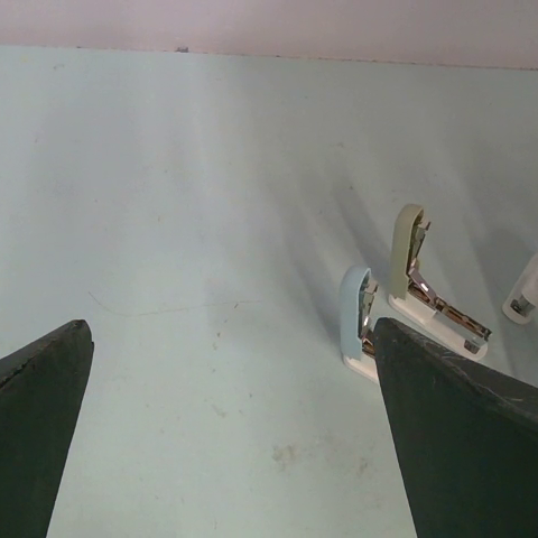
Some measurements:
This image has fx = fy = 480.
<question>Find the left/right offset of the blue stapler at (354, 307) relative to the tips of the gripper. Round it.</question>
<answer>9 cm right</answer>
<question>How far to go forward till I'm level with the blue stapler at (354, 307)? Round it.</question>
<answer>14 cm</answer>
